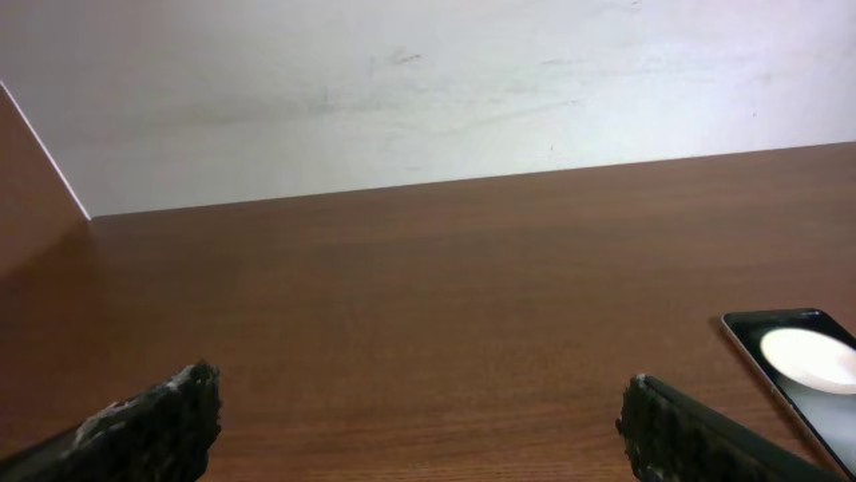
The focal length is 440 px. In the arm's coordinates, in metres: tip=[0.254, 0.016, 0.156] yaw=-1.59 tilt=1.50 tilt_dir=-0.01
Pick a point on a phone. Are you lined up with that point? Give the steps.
Phone: pixel (797, 346)
Where the gripper would land if lowered vertically: below the picture
Gap right in the picture ≈ 0.233 m
Gap up in the picture ≈ 0.153 m
Picture right, in the arm's axes = (cos(yaw), sin(yaw)) = (cos(-1.59), sin(-1.59)) = (-0.019, -1.000)
Picture up, in the arm's axes = (-sin(yaw), cos(yaw)) = (1.000, -0.019)
Move = gap right × picture right + gap up × picture up = 0.233 × (-0.019, -1.000) + 0.153 × (1.000, -0.019) = (0.149, -0.236) m
Goal = tip + move = (0.254, 0.016) + (0.149, -0.236) = (0.403, -0.220) m
Distance to move = √(0.149² + (-0.236)²) = 0.279 m
Lined up (within 0.02 m)? 0.279 ≥ 0.02, so no
